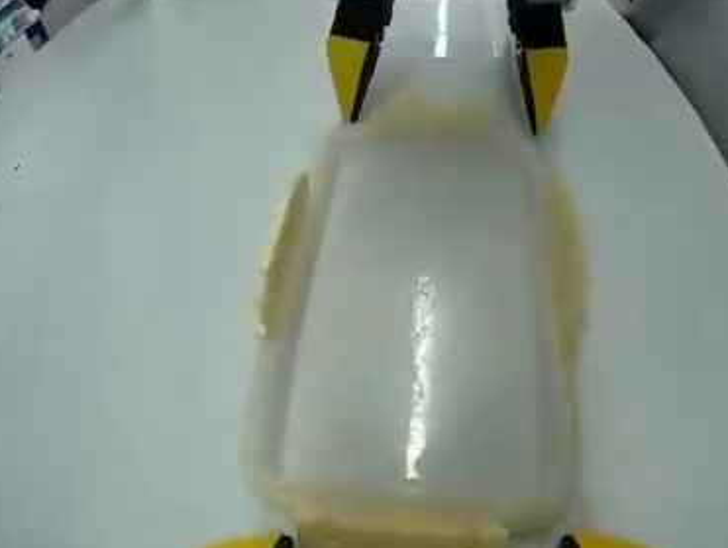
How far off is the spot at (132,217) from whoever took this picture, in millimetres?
Roughly 214 millimetres
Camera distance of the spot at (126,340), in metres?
Roughly 0.169 metres
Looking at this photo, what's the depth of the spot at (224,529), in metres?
Roughly 0.120 metres
